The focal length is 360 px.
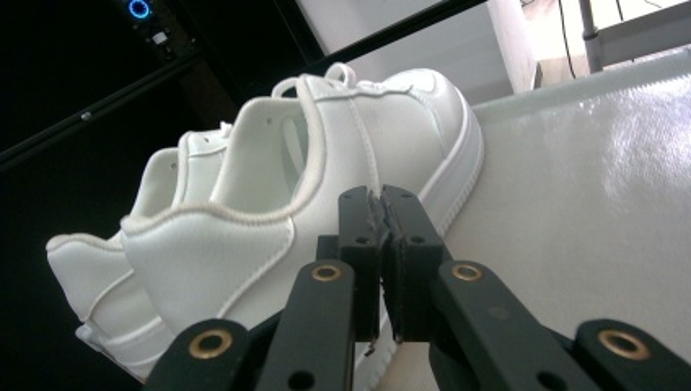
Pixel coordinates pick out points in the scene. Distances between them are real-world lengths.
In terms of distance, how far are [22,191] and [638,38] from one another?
6.471ft

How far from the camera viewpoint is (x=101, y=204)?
42.38 inches

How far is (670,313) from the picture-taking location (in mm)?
119

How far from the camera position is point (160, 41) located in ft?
3.981

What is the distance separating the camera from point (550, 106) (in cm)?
24.5

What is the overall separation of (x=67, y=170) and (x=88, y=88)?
0.255 meters

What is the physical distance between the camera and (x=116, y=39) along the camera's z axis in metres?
1.121

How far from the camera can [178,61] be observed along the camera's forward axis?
1.248m

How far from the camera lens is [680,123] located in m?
0.177

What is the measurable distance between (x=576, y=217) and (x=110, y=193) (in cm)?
124.7

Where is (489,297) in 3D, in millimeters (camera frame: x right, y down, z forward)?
(26, 18, 63)

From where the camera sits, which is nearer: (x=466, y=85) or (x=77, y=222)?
(x=77, y=222)

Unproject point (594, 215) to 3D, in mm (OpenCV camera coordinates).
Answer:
(116, 10, 163)

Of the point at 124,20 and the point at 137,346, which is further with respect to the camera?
the point at 124,20

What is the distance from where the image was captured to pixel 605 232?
0.153 meters

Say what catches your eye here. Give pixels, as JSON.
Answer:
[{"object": "white shoes", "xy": [269, 220]}]

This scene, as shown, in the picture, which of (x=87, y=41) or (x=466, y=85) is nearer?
(x=87, y=41)

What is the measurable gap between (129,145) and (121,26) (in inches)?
15.16
